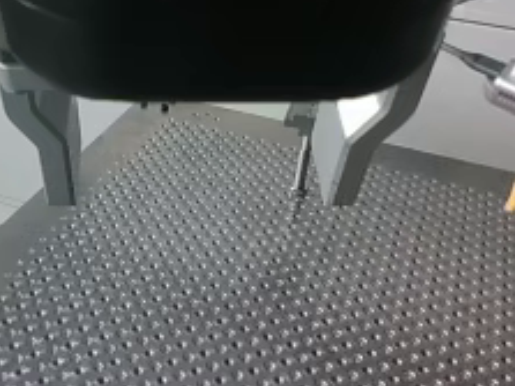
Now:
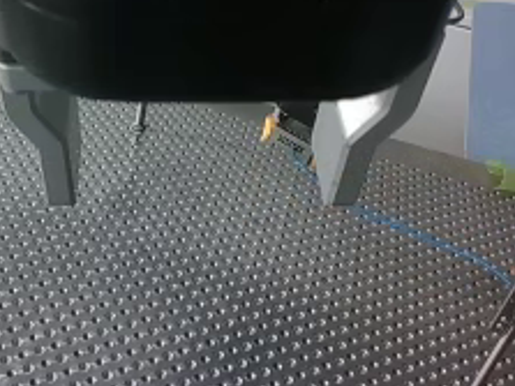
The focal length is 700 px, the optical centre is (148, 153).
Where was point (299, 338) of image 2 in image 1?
out of view
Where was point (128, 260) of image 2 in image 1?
[313, 366]
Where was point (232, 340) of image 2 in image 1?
out of view
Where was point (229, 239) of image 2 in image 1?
[437, 335]
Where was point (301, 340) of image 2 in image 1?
out of view
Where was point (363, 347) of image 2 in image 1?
out of view
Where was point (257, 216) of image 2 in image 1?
[466, 302]
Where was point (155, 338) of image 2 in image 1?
out of view
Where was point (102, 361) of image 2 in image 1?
out of view
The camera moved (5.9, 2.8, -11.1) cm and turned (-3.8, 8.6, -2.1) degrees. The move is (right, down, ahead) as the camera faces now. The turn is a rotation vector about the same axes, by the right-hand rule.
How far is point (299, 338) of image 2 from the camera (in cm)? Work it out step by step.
Same point in image 1: out of view, so can't triangulate
Depth: about 63.2 cm
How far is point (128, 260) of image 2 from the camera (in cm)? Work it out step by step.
Same point in image 1: (313, 366)
Lens distortion: small
Corrected for the turn = (313, 366) rotated by (3.8, -8.6, 2.1) degrees = (196, 316)
Shift in x = 196 - 128 = 68 px
Pixels from centre = 196 - 148 = 48 px
Depth = (focal length * move right - pixels from centre * move ahead) / shift = (700 * 5.9 - 48 * (-11.1)) / 68 = (4130 - (-532.8)) / 68 = 4662.8 / 68 = 68.6 cm
